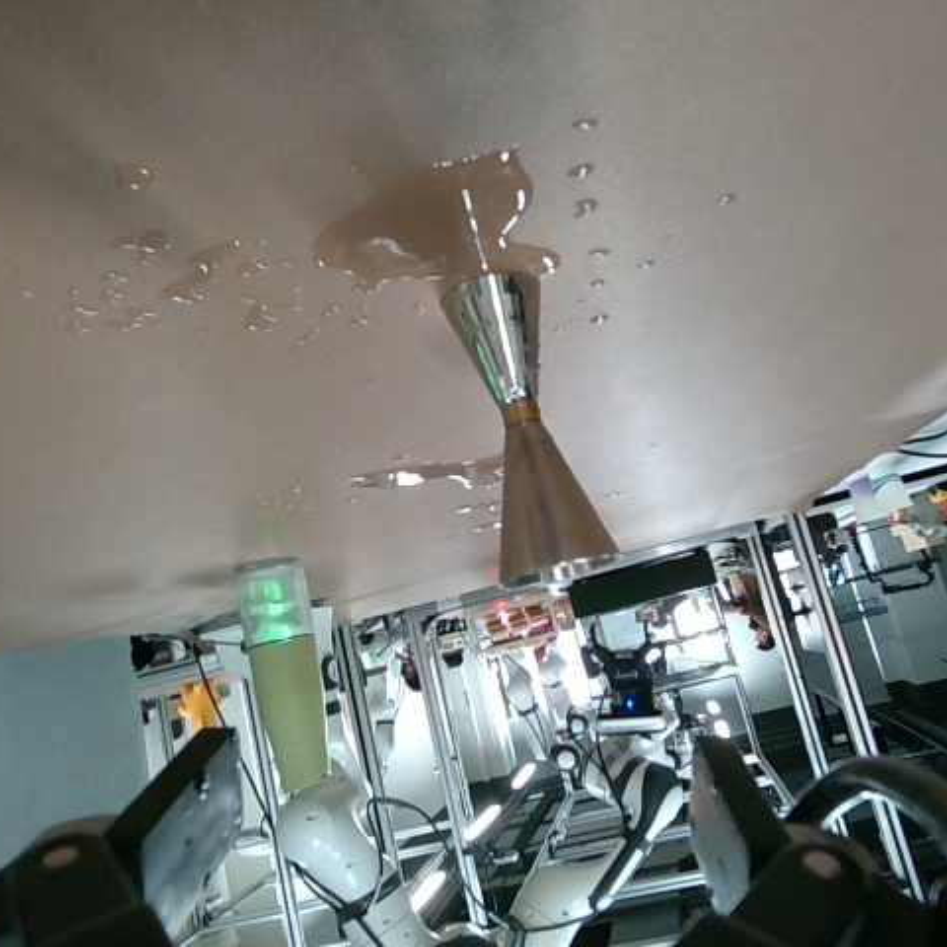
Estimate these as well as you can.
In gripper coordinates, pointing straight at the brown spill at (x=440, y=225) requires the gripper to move up.
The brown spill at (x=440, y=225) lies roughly 17 cm from the fingertips.
